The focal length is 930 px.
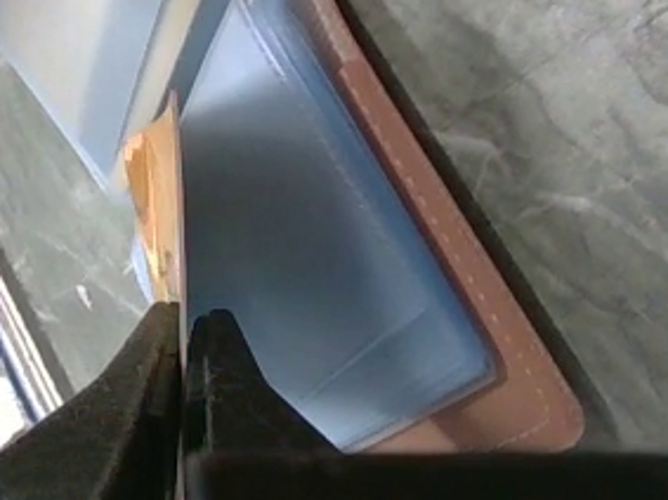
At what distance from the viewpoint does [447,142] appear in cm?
12.7

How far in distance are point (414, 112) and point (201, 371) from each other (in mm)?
47

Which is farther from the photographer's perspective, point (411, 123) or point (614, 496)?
point (411, 123)

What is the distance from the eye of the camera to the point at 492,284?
0.397 ft

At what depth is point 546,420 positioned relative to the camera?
121mm

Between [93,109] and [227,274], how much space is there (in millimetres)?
60

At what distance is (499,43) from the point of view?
0.113 metres

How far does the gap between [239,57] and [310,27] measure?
0.012 metres

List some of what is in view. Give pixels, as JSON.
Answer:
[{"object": "card", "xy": [149, 182]}]

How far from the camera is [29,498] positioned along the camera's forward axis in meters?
0.074

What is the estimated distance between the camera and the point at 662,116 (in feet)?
0.324

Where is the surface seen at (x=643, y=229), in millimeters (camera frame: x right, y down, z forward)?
(34, -2, 106)

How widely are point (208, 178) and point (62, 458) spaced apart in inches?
3.07

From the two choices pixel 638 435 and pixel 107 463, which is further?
pixel 638 435

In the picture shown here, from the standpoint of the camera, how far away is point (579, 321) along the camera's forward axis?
0.119 metres

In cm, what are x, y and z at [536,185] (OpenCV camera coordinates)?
(2.4, -0.8, 11.6)

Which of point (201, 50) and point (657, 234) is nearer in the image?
point (657, 234)

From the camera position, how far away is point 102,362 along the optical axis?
0.312m
